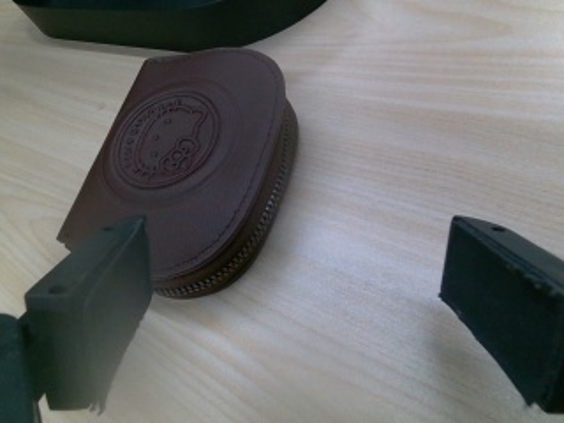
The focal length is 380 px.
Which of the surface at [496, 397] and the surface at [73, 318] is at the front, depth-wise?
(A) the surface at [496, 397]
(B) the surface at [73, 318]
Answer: (B) the surface at [73, 318]
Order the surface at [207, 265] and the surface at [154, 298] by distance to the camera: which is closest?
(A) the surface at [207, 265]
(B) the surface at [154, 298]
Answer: (A) the surface at [207, 265]
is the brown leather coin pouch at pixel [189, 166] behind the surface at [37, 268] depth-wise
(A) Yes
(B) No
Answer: (B) No
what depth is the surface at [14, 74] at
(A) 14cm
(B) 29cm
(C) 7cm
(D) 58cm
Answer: (B) 29cm
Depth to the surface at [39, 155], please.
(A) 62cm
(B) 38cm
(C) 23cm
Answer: (C) 23cm
